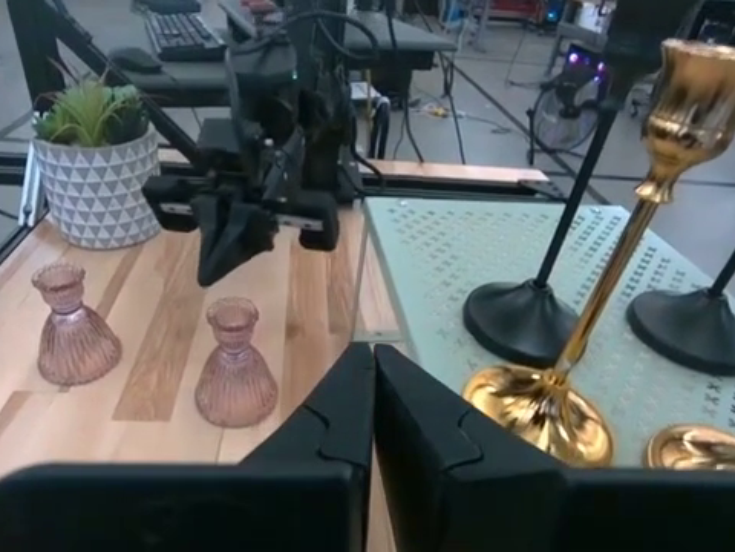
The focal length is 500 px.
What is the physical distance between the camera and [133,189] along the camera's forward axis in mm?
542

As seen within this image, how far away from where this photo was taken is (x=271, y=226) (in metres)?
0.456

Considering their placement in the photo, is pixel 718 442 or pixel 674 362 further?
pixel 674 362

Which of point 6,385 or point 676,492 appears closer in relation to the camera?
point 676,492

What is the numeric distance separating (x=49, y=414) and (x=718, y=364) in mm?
450

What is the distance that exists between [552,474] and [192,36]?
53.83 inches

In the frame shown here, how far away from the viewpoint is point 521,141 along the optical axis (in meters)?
3.618

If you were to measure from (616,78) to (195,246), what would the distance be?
49.2cm

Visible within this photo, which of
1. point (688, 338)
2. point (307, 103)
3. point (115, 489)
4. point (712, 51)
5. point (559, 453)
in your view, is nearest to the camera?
point (115, 489)

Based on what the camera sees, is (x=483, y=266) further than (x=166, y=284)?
No

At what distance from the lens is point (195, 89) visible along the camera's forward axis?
0.983 meters

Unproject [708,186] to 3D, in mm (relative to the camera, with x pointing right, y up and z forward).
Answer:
(2138, 566, 3317)

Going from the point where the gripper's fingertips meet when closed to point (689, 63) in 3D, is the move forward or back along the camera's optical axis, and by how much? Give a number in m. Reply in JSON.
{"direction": "forward", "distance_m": 0.038}

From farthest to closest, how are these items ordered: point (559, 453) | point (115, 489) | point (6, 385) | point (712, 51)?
point (6, 385) → point (559, 453) → point (712, 51) → point (115, 489)

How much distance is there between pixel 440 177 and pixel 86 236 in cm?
51.9

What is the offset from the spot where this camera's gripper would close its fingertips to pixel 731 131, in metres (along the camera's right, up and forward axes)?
(0.107, 0.062, 0.047)

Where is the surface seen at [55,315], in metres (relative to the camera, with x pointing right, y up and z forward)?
(-0.256, -0.032, 0.386)

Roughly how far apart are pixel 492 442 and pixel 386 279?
266 millimetres

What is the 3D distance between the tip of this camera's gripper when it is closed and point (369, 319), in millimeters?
410

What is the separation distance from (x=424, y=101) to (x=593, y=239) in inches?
153.69

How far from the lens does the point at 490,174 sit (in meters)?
0.862

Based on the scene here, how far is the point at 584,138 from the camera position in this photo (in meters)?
3.454

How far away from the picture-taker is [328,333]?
0.495 m

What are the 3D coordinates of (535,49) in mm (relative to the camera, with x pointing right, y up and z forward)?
(1690, 2298, 5206)

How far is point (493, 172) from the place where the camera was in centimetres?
87.1

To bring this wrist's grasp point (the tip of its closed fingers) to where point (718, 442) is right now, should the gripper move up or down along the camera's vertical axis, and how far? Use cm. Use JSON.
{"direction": "down", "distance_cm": 5.5}

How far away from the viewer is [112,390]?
39.8cm
